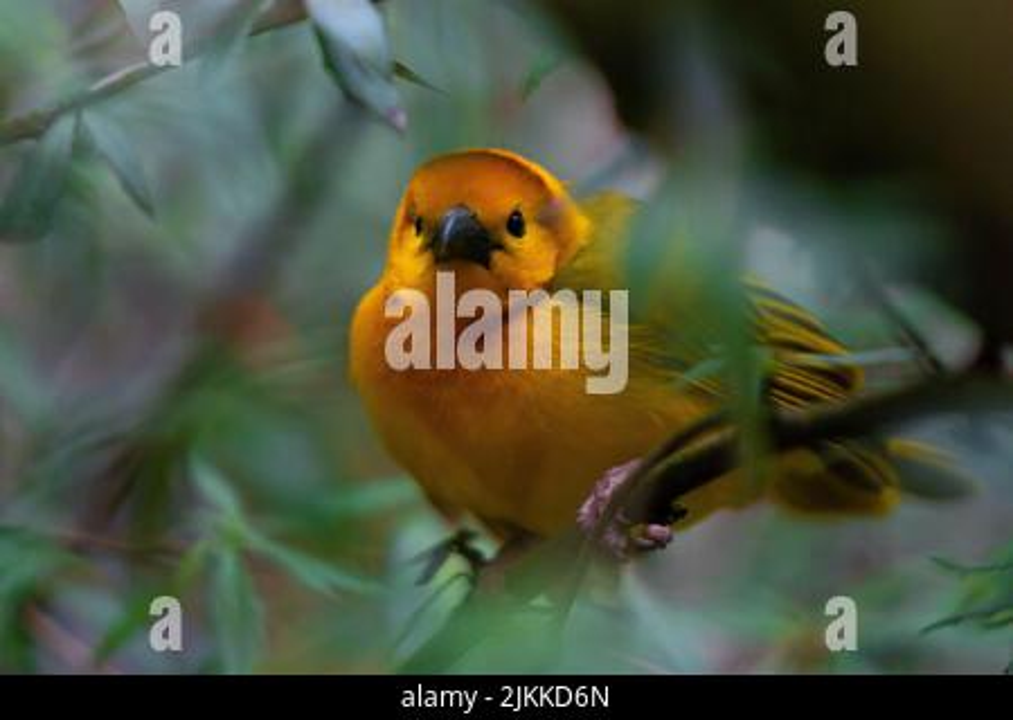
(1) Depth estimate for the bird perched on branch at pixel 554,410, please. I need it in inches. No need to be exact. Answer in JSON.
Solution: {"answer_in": 16}
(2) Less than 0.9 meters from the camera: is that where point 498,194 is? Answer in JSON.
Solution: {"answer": true}
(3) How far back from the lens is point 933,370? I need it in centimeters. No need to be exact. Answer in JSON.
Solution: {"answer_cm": 37}
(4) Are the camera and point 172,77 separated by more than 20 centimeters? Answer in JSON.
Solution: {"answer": true}
